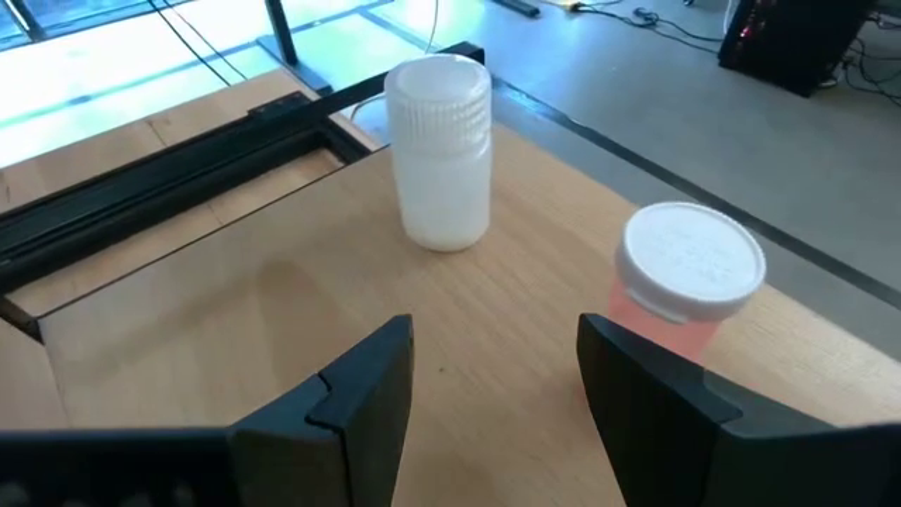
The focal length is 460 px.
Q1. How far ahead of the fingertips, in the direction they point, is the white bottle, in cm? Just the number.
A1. 4.8

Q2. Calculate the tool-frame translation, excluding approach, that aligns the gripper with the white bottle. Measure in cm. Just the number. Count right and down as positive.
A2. [-1.6, -3.5]

